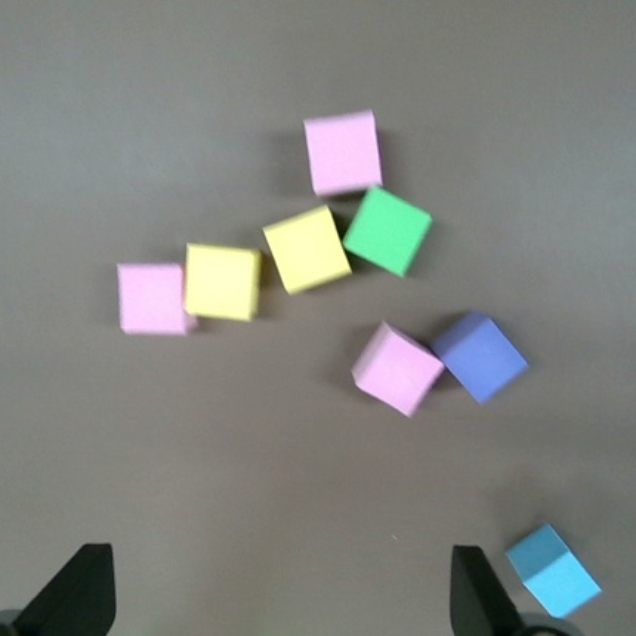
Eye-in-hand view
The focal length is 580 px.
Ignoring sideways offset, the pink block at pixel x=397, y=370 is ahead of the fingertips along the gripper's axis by 387mm.
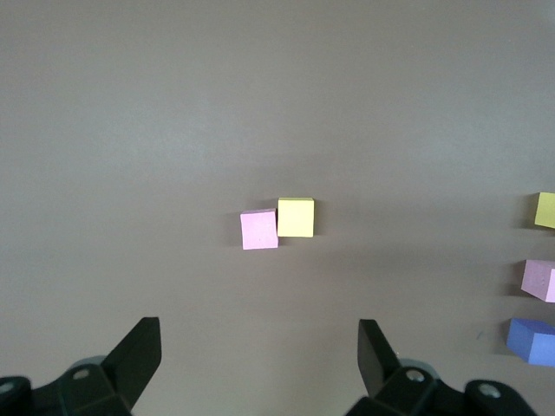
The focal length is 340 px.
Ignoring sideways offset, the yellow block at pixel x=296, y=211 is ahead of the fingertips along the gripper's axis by 408mm.
